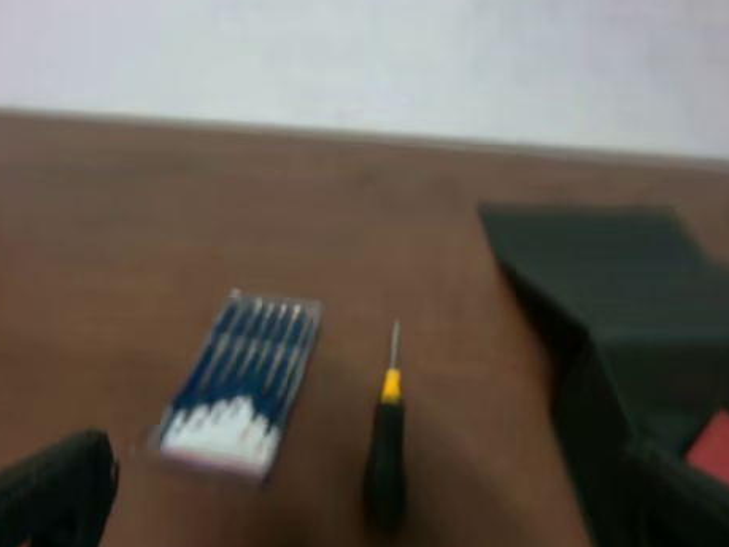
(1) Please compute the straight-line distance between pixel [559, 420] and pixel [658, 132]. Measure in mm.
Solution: 415 millimeters.
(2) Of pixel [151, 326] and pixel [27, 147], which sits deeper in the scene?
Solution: Pixel [27, 147].
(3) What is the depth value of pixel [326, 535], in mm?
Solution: 270 millimeters.
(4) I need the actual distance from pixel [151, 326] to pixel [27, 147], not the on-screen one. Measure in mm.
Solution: 339 millimeters.
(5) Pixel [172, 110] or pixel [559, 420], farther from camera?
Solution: Pixel [172, 110].
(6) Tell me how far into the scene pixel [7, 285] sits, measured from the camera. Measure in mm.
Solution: 405 millimeters.
